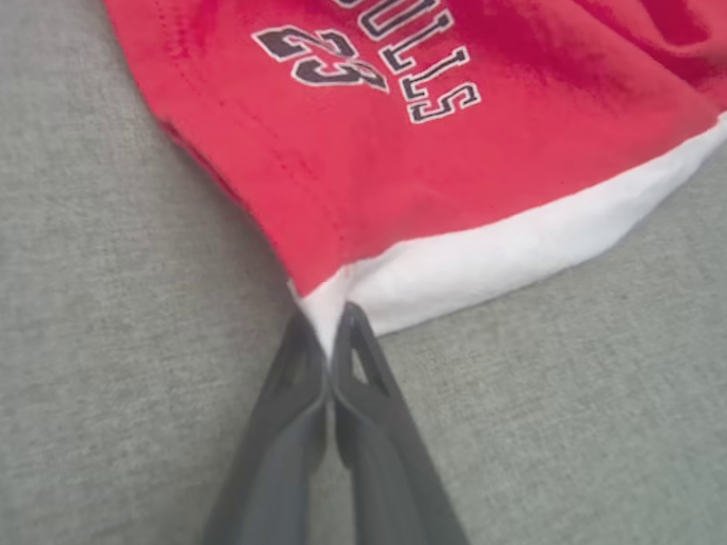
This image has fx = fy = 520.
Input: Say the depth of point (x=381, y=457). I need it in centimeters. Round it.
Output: 7
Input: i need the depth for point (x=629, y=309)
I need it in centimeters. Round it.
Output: 15
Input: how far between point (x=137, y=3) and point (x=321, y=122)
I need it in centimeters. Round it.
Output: 6
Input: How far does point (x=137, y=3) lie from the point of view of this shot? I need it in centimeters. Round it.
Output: 13
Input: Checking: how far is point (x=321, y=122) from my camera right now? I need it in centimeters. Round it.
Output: 12
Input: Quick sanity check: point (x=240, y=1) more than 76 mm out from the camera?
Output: yes
